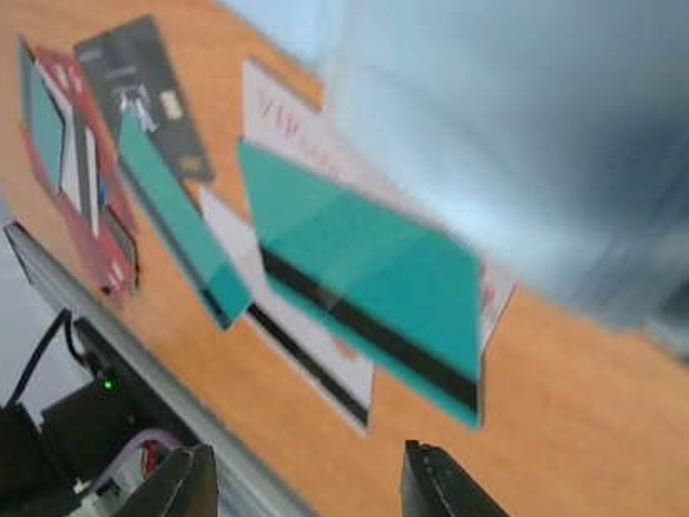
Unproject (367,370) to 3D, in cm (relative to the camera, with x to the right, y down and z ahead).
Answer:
(0.6, 3.2, 18.8)

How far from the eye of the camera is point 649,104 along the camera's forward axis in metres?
0.078

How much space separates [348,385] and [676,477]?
103 millimetres

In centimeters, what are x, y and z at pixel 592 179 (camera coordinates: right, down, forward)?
(3.2, -1.0, 8.8)

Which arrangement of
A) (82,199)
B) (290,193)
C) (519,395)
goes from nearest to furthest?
1. (519,395)
2. (290,193)
3. (82,199)

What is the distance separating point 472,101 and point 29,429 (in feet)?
1.472

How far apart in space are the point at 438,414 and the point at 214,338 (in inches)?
5.69

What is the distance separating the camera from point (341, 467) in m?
0.242

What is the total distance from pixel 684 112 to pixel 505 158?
0.081ft

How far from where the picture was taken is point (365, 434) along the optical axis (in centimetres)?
21.1

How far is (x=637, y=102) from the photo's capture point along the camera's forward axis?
7.9 centimetres

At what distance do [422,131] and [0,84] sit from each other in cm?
36.7

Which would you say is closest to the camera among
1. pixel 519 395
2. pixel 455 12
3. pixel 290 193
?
pixel 455 12

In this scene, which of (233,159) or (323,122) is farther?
(233,159)

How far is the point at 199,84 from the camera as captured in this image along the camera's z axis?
0.606ft

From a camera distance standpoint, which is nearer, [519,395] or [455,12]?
[455,12]

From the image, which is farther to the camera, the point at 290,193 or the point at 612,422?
the point at 290,193

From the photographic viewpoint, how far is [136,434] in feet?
1.531

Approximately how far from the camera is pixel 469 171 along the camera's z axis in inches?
3.98

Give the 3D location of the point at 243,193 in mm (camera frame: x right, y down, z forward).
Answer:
(-31, -20, 197)

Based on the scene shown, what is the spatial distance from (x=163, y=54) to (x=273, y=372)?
12.2cm

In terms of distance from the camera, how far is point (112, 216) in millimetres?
324

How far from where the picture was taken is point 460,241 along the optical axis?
130 millimetres
